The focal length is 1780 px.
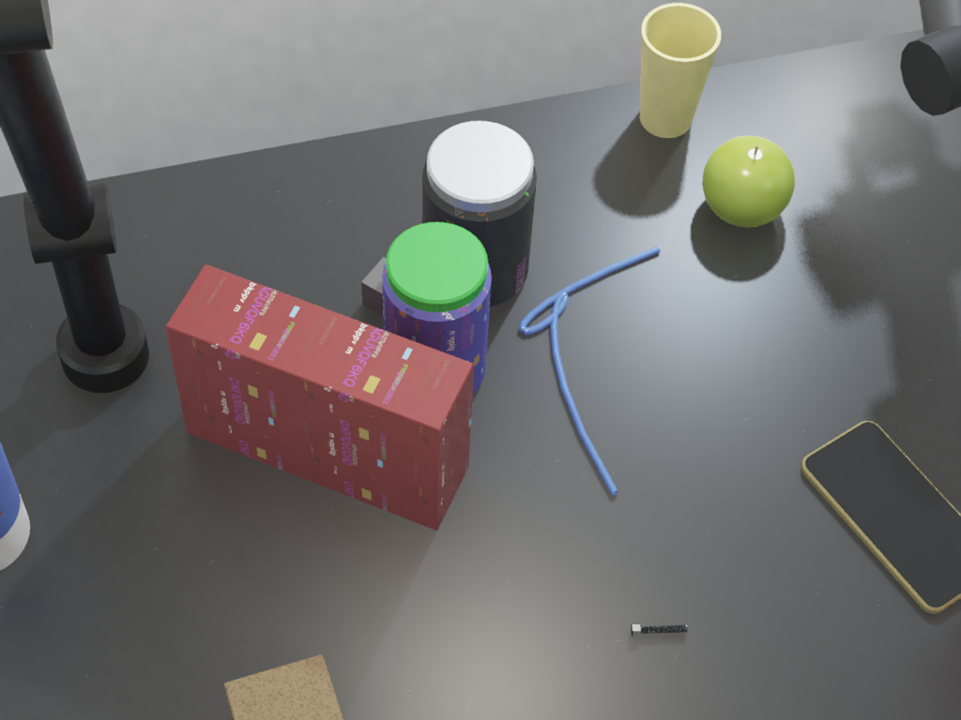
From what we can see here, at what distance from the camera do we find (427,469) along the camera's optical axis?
1288 millimetres

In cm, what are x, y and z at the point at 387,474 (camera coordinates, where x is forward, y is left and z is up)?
(132.1, 6.9, -8.5)

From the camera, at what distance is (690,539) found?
4.476 ft

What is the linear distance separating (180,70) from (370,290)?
1.826ft

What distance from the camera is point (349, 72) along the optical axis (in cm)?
196.4

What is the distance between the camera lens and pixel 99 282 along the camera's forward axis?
52.23 inches

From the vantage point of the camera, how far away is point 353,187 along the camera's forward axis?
154.4 cm

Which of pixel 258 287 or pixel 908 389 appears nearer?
pixel 258 287

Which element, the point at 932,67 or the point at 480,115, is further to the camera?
the point at 480,115

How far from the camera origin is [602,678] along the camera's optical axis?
51.14 inches

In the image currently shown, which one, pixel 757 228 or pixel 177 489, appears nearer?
pixel 177 489

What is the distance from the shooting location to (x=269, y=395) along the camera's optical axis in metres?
1.296

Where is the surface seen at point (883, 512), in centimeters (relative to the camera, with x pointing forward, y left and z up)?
(137.4, -31.1, -11.8)

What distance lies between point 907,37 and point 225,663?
865 mm

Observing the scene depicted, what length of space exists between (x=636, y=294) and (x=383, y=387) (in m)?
0.318

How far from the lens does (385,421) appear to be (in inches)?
49.52

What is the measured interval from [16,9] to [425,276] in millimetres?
435
